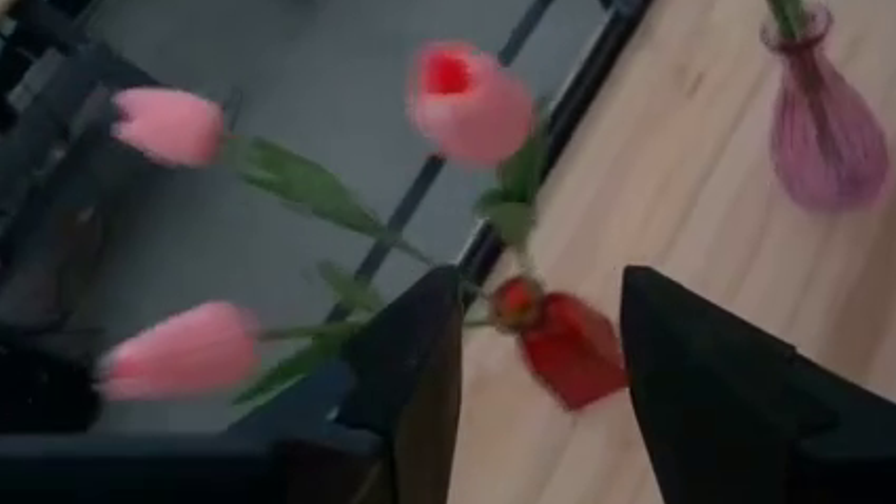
[INFO] range to the vase seen at [829, 144] from gripper tips: 36.5 centimeters
